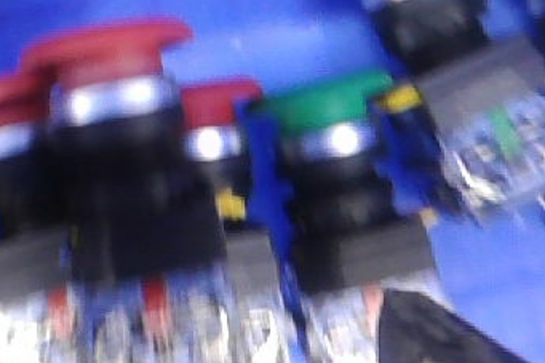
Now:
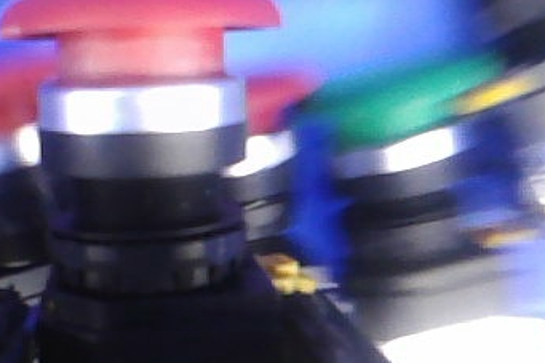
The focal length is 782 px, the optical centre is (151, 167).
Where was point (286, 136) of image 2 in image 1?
[234, 130]
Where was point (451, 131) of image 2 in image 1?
[367, 126]
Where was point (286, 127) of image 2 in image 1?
[233, 122]
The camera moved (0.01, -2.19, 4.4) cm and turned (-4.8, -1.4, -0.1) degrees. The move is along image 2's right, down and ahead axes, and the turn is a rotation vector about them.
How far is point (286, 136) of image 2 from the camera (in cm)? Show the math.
Match in image 1: (234, 130)
Lens distortion: small
Corrected for the turn = (234, 130) rotated by (4.8, 1.4, 0.1) degrees = (254, 64)
Parallax in y = 64 − 136 = -72 px
Pixels from centre = 64 − 167 = -103 px
Depth = (focal length × move down − pixels from centre × move ahead) ÷ parallax = (782 × (-2.19) − (-103) × 4.4) ÷ (-72) = (-1712.58 − (-453.2)) ÷ (-72) = -1259.38 ÷ (-72) = 17.5 cm
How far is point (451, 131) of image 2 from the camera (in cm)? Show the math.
Match in image 1: (367, 126)
Lens distortion: small
Corrected for the turn = (367, 126) rotated by (4.8, 1.4, 0.1) degrees = (390, 60)
Parallax in y = 60 − 131 = -71 px
Pixels from centre = 60 − 167 = -107 px
Depth = (focal length × move down − pixels from centre × move ahead) ÷ parallax = (782 × (-2.19) − (-107) × 4.4) ÷ (-71) = (-1712.58 − (-470.8)) ÷ (-71) = -1241.78 ÷ (-71) = 17.5 cm
